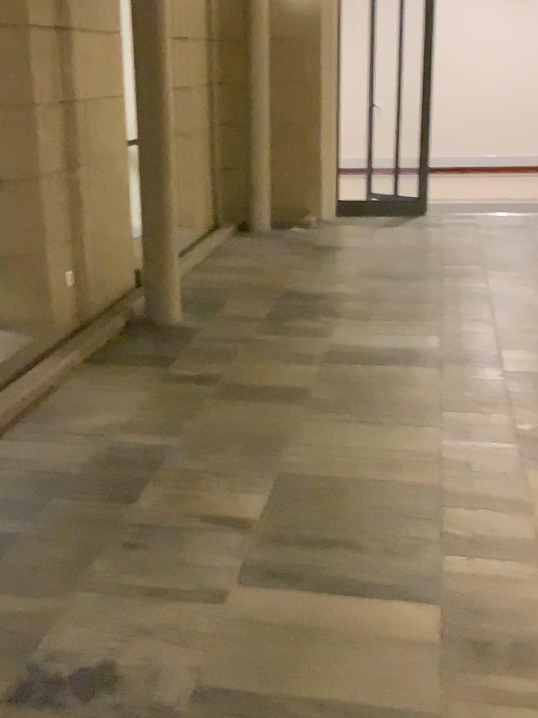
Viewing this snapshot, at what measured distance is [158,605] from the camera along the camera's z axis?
2.87 metres

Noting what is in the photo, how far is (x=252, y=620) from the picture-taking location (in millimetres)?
2809

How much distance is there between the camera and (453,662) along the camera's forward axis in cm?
261

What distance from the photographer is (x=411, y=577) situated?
3041mm

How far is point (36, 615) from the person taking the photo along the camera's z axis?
281cm

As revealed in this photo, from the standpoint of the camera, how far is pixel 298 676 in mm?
2551

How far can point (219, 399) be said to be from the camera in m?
4.55

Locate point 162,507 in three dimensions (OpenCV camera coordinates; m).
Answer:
(-0.37, 0.52, 3.49)

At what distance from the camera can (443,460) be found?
154 inches

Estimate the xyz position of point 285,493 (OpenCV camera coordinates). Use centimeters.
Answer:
(6, 48, 360)

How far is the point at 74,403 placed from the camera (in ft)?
14.8

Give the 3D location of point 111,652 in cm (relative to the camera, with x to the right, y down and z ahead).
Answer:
(-42, 78, 264)
